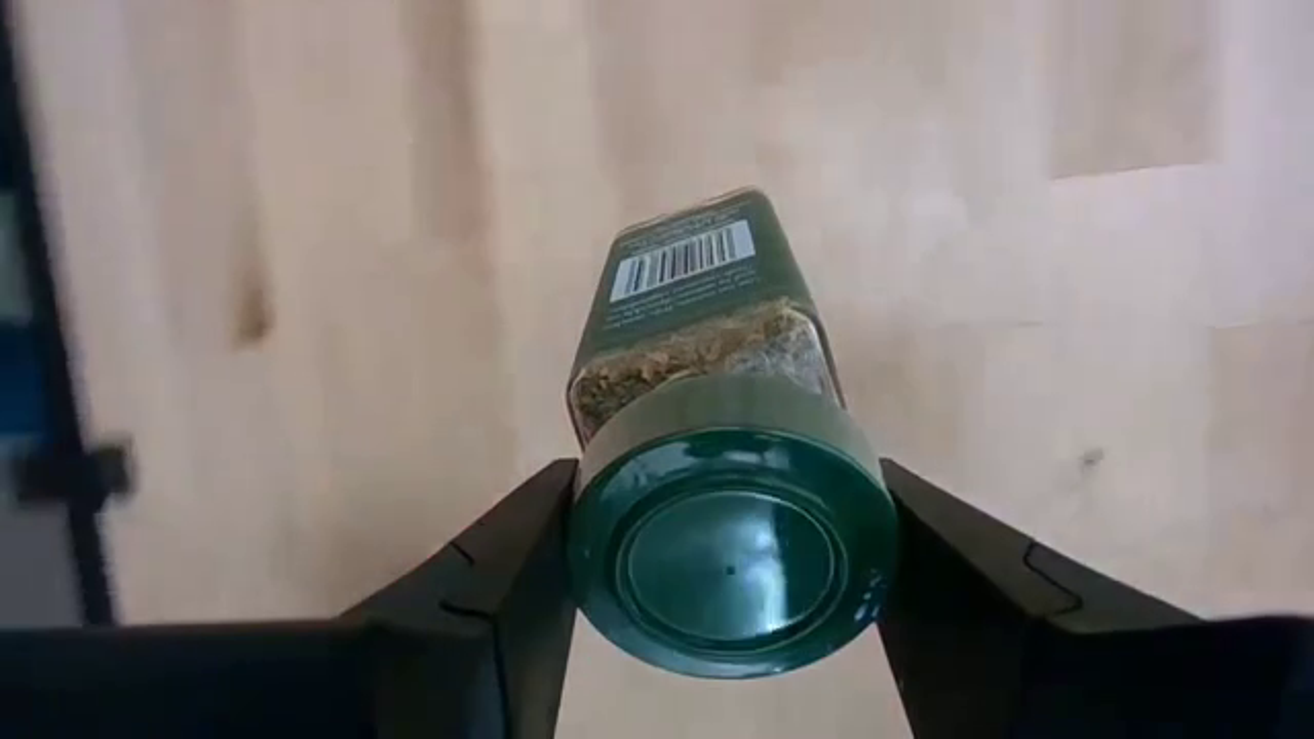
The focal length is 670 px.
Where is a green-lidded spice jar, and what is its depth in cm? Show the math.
Position in the image: (736, 524)
Endpoints: (577, 499), (841, 398)
Size in the image = √((841 - 577)² + (499 - 398)²) = 283 px
Real size ≈ 3.7 cm
Distance from the camera = focal length · real size / size in the image = 670 · 3.7 / 283 = 8.8 cm
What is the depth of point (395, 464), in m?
0.254
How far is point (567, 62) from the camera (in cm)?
22.8
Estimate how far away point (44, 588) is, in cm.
28.5
